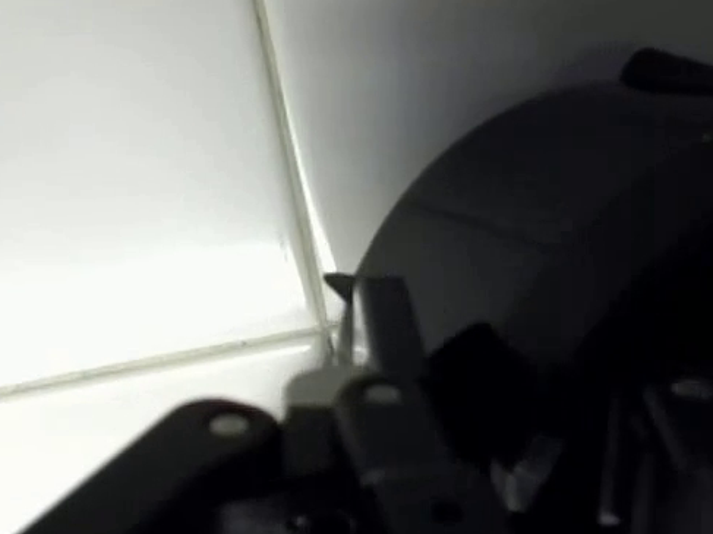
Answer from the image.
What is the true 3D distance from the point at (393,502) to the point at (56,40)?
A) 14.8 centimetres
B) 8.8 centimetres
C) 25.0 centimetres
A
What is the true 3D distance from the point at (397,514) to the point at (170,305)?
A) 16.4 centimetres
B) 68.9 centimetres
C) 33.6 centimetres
A
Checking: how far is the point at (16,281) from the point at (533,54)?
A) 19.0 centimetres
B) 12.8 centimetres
B
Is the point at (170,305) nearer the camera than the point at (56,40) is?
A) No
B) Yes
A
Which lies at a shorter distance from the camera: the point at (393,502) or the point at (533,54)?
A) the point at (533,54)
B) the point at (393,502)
B
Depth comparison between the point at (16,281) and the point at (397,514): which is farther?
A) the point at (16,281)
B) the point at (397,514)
A
